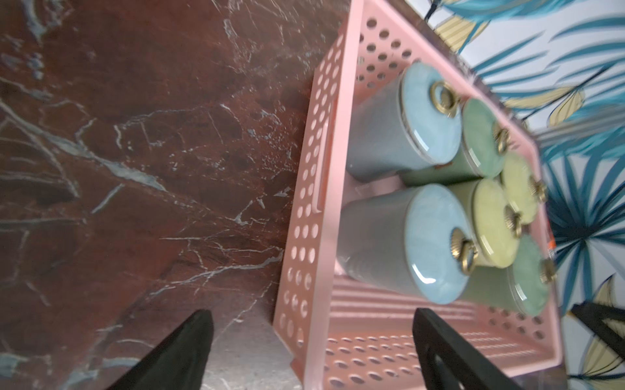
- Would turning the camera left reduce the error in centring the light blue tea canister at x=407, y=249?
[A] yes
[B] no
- [B] no
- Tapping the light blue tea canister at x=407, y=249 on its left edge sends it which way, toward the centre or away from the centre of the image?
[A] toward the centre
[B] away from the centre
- [B] away from the centre
